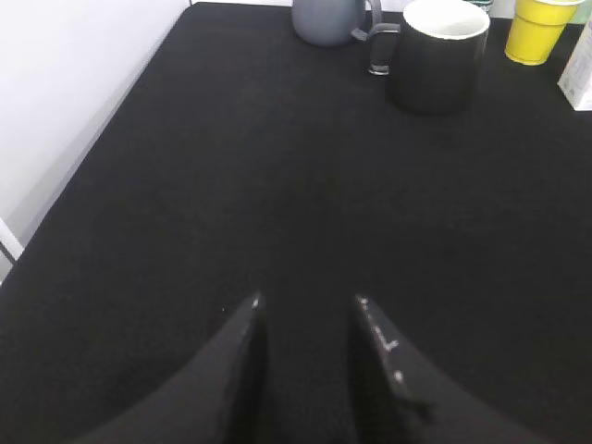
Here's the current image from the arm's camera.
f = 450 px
nearer item, the spot at (470,116) vs the spot at (541,321):
the spot at (541,321)
nearer item, the spot at (306,69) vs the spot at (492,398):
the spot at (492,398)
nearer item, the spot at (570,33) vs the spot at (442,60):
the spot at (442,60)
the spot at (492,398)–the spot at (541,321) distance:
6.9 centimetres
distance between the spot at (306,69) and the spot at (570,33):
34.2 centimetres
measured depth of the spot at (544,50):
51.7 centimetres
